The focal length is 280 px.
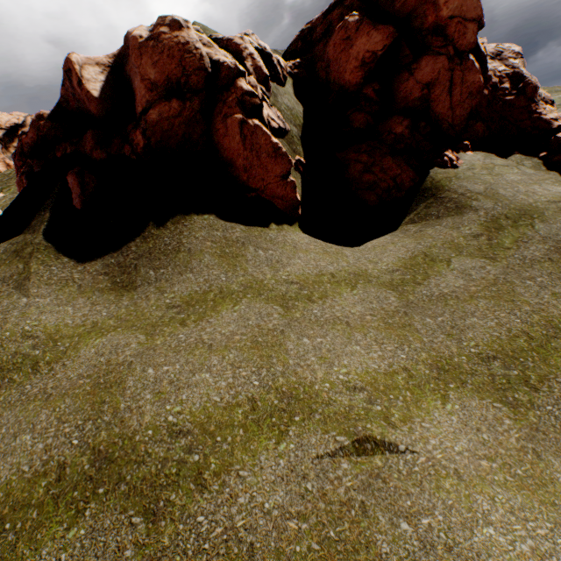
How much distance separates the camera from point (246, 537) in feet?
11.5

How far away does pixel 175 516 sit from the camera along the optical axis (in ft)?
12.2

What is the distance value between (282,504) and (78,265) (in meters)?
7.79

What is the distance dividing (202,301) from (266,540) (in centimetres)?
470

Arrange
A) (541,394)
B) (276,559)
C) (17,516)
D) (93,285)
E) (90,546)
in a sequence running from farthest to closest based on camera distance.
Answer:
(93,285), (541,394), (17,516), (90,546), (276,559)

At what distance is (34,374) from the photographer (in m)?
5.70

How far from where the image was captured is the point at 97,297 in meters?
7.32

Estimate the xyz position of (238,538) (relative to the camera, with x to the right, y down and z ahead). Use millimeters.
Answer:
(-521, 3228, 3508)

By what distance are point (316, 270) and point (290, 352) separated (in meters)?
3.05

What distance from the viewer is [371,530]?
3.55m

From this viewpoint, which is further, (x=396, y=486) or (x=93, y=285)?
(x=93, y=285)

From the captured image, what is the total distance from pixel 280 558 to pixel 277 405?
73.4 inches

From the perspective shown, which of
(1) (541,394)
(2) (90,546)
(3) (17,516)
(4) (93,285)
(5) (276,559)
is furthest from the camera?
(4) (93,285)

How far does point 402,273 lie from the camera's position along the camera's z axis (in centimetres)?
805

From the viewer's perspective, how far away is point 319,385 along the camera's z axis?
512 centimetres

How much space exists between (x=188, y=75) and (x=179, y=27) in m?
1.42

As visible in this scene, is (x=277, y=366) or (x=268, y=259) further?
(x=268, y=259)

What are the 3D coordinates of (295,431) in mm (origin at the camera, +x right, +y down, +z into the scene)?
(244, 2401, 4453)

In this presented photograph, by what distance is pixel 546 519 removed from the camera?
12.3 feet

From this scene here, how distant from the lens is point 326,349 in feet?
19.0

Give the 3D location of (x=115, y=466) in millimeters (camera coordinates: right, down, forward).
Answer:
(-2483, 2799, 4215)

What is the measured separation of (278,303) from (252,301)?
616mm
